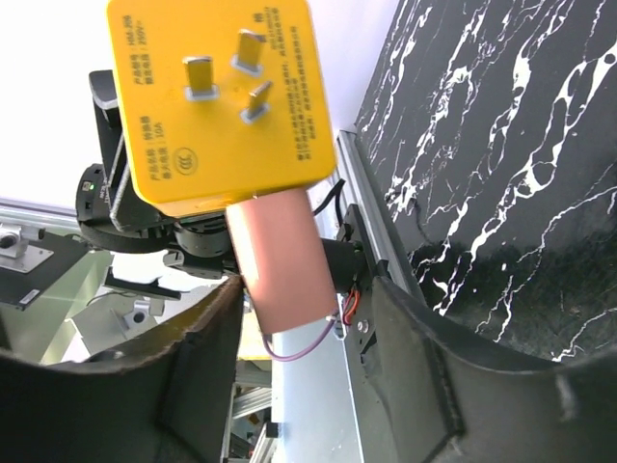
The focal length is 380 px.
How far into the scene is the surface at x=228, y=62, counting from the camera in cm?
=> 10.6 centimeters
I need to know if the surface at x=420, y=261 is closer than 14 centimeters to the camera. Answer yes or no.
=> No
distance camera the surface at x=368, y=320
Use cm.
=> 39.6 centimeters
